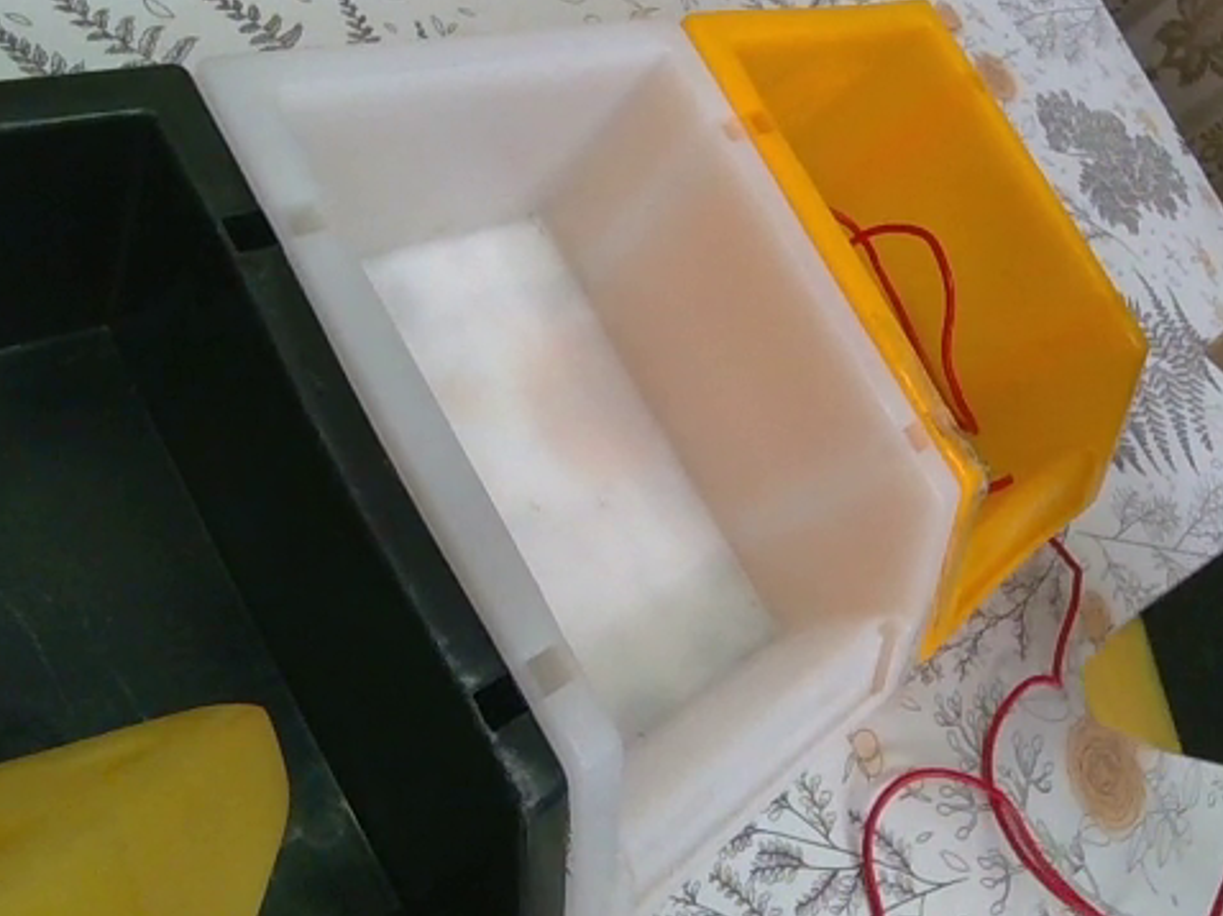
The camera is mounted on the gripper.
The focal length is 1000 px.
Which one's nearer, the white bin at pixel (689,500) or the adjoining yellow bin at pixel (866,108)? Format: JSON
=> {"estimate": "white bin"}
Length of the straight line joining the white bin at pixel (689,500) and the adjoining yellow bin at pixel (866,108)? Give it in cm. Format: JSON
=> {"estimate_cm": 15.3}
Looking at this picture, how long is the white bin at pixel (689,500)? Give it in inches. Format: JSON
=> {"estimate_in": 7.1}
